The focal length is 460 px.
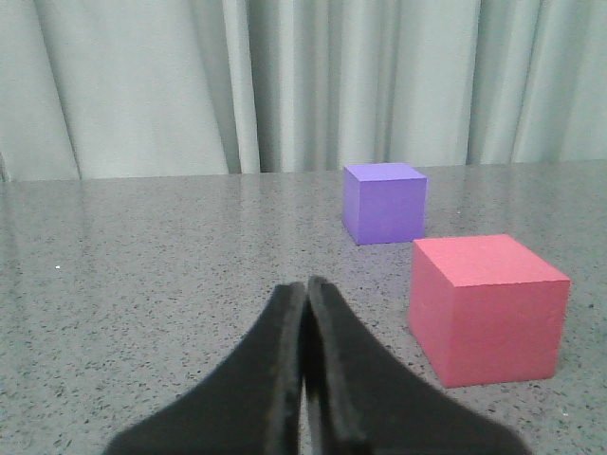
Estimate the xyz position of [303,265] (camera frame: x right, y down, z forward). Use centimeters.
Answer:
(0.0, 4.8, 37.6)

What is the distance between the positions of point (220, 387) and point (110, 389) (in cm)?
20.5

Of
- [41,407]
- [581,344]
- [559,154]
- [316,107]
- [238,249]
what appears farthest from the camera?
[559,154]

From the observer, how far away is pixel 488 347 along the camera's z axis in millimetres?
236

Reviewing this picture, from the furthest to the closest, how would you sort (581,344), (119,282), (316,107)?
(316,107) > (119,282) > (581,344)

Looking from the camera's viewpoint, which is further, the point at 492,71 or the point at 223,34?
the point at 492,71

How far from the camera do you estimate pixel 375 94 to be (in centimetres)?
65.6

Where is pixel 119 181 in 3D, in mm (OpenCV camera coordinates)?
(-244, -33, 617)

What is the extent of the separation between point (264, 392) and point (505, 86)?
69.1 cm

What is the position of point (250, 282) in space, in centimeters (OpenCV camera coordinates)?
(-4.0, 5.7, 35.1)

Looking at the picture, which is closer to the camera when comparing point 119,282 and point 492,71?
point 119,282

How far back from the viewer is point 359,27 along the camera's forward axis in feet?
2.018

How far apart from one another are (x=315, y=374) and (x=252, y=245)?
0.326 metres

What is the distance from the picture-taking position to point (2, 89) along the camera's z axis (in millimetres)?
577

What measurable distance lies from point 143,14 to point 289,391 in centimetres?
60.1

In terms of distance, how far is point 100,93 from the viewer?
1.981ft

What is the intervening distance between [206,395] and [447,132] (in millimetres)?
662

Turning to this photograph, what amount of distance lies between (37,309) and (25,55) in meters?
0.389

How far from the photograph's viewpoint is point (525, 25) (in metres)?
0.637

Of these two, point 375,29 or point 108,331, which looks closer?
point 108,331

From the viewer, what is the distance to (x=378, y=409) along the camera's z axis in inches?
2.51

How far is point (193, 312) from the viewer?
311 mm

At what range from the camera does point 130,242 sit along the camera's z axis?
1.398 ft
